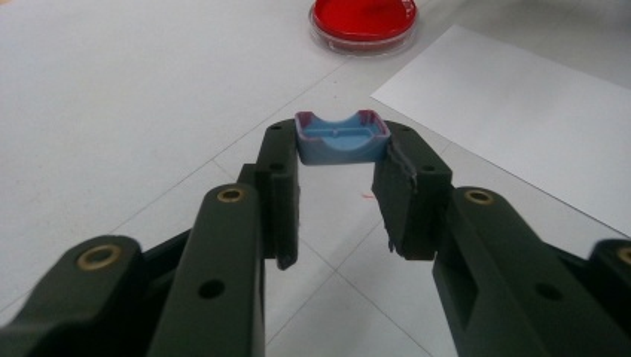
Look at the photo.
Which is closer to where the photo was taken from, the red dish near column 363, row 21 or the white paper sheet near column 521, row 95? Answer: The white paper sheet.
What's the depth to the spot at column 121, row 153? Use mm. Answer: 183 mm.
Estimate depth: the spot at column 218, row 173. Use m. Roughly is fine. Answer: 0.17 m.
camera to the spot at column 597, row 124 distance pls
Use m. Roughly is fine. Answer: 0.18 m.
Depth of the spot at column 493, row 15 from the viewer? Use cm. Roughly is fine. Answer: 25 cm.
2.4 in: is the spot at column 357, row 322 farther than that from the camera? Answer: Yep.
